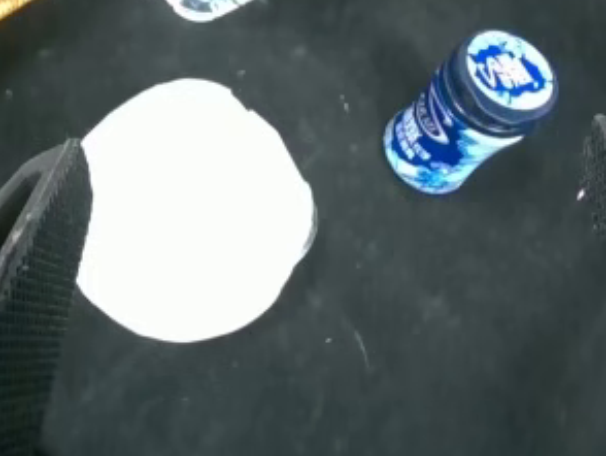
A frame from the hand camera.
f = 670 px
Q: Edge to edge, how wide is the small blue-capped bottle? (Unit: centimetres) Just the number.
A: 4.2
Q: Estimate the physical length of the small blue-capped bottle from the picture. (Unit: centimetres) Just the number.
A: 8.8
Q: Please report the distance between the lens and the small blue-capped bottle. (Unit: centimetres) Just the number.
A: 27.5
